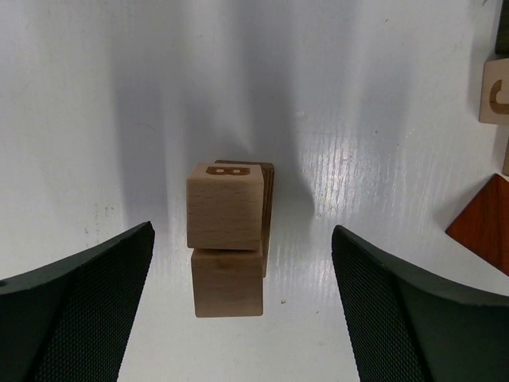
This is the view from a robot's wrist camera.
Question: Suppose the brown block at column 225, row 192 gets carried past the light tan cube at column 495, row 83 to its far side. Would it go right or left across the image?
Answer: Right.

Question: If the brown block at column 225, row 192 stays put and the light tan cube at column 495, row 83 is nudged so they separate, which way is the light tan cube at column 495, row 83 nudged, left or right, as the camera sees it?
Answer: Right.

